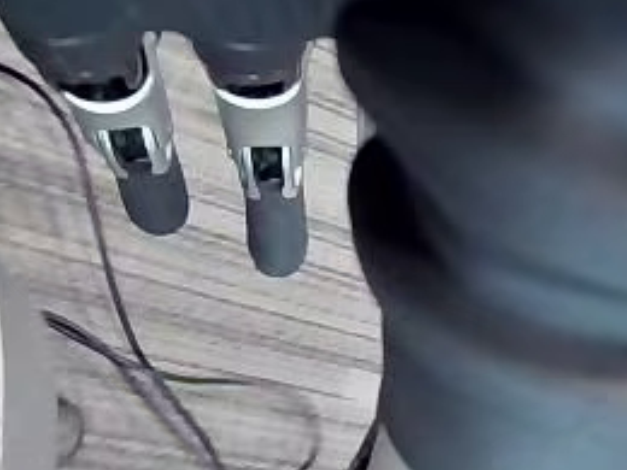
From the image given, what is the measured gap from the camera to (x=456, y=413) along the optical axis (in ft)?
0.303

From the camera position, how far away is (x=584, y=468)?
0.095 meters

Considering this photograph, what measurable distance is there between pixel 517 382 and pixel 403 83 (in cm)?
3.5

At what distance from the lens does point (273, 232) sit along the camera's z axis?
0.197m

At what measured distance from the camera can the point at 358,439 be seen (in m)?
0.668

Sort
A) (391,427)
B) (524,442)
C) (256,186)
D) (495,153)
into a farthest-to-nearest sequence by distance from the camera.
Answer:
(256,186) → (391,427) → (524,442) → (495,153)

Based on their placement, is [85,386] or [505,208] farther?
[85,386]

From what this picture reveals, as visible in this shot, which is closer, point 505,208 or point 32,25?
point 505,208

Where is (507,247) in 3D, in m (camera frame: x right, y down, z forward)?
(0.019, 0.001, 0.072)

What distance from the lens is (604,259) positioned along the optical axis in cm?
7.0

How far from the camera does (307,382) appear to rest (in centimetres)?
65.8

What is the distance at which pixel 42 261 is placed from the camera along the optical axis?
588 mm

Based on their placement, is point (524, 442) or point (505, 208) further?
point (524, 442)

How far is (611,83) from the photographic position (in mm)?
62

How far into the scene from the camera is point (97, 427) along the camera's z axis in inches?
22.77

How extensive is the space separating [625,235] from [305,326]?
609 mm

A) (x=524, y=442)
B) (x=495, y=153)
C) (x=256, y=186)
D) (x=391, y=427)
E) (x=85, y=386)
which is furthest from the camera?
(x=85, y=386)

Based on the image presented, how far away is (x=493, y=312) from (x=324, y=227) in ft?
2.021

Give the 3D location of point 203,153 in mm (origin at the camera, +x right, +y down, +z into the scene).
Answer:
(-95, -67, 661)

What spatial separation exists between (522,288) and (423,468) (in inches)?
1.84

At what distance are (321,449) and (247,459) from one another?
0.240ft

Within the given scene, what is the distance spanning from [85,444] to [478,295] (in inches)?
21.88

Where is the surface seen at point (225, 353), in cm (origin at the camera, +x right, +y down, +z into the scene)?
(-7.7, 10.4, 63.4)
